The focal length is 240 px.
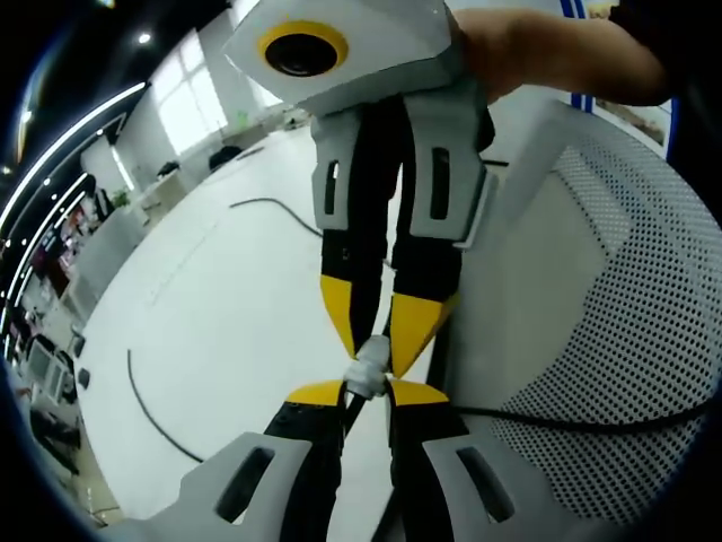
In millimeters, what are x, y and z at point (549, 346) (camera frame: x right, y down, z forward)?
(204, 80, 197)

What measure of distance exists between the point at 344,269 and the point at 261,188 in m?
0.65

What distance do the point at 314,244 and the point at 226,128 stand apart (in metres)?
2.97

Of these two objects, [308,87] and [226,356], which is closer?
[308,87]

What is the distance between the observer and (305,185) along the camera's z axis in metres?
0.56

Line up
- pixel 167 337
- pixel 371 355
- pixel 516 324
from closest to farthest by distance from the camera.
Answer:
1. pixel 371 355
2. pixel 516 324
3. pixel 167 337

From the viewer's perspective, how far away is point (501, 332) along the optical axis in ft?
0.74

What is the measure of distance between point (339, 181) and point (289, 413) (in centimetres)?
9.8

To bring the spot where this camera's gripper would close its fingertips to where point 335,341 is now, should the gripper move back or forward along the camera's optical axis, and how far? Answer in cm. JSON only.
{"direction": "forward", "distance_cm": 14.5}

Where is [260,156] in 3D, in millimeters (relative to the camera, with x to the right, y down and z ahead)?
(-485, -545, 939)

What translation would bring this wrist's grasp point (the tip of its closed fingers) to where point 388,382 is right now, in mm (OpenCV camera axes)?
(8, -6, -7)

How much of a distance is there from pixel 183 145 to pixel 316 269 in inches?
153.06

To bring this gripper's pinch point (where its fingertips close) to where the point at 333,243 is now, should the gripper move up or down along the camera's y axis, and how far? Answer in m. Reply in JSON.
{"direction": "up", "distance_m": 0.073}

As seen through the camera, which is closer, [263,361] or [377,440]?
[377,440]

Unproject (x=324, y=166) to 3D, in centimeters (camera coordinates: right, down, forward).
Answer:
(-2.0, -5.2, 10.7)

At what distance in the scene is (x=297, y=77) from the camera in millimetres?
60

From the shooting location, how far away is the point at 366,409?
0.20 meters

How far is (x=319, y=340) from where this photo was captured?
265 mm

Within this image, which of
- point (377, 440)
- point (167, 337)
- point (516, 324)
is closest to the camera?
point (377, 440)

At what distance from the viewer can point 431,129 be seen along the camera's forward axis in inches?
2.85

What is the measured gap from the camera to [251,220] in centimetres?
49.9

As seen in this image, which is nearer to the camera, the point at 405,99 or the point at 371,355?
the point at 405,99

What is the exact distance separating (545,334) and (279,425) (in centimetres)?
27.4

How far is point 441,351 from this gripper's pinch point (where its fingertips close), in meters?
0.14

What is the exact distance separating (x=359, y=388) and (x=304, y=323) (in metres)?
0.20

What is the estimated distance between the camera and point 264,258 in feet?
1.28

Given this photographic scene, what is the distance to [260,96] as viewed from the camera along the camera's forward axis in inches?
74.48
